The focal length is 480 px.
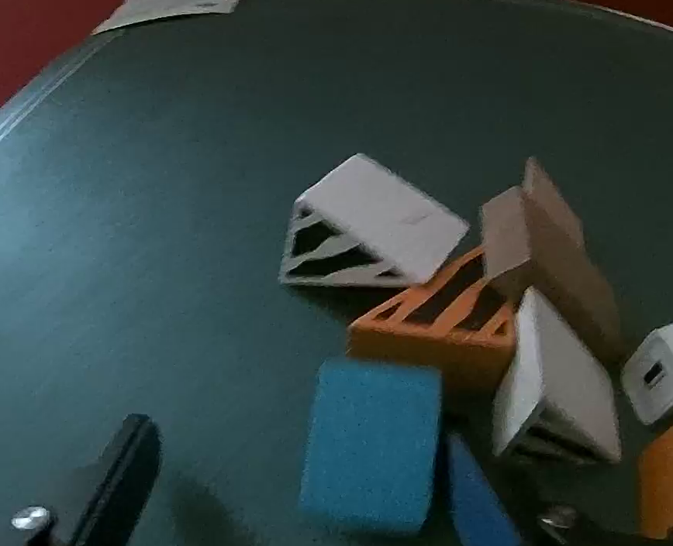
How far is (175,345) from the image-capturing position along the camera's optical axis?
144 millimetres

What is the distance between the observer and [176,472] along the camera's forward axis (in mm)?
115

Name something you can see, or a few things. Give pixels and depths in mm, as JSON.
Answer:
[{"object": "paper sheet", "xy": [173, 2], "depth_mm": 391}, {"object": "blue block", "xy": [371, 448], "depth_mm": 96}, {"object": "green table", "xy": [64, 254], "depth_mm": 175}, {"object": "cardboard box", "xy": [545, 246], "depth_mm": 106}]

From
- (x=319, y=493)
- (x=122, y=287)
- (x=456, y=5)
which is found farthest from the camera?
(x=456, y=5)

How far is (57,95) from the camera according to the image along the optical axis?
293 mm

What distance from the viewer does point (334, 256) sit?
12.8 cm

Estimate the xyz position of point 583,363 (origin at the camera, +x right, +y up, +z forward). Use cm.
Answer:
(6.2, -2.2, 10.6)

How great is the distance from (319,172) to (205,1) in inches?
11.88

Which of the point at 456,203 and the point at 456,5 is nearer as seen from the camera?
the point at 456,203

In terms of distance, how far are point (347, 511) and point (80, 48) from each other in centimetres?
44.2

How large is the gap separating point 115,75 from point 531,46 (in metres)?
0.303

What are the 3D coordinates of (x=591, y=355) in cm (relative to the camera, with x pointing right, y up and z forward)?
(7.0, -2.2, 11.5)

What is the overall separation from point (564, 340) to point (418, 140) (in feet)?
0.458

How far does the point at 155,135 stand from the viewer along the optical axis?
234 millimetres

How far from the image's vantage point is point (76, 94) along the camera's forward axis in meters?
0.289

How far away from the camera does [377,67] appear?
0.273 metres

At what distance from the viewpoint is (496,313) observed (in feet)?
0.355

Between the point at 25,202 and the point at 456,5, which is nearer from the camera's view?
the point at 25,202
